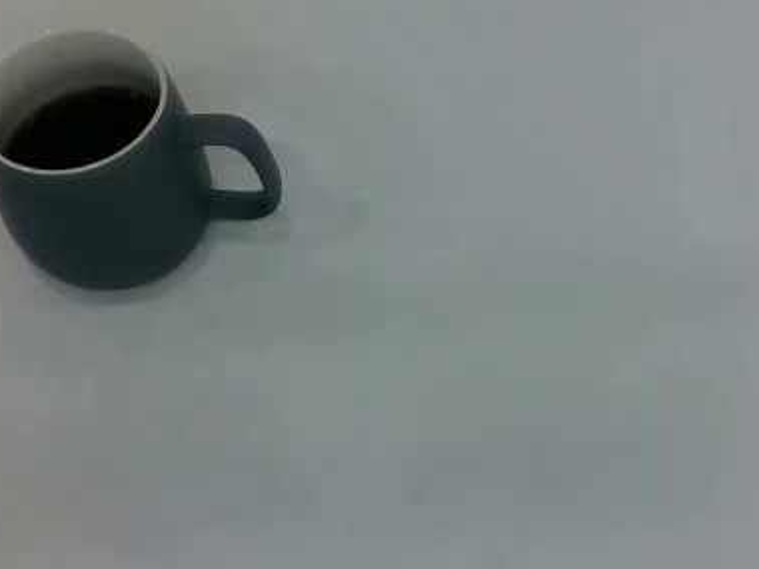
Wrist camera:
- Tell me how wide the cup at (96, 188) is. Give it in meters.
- about 0.094 meters
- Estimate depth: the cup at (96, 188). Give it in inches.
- about 19.8 inches
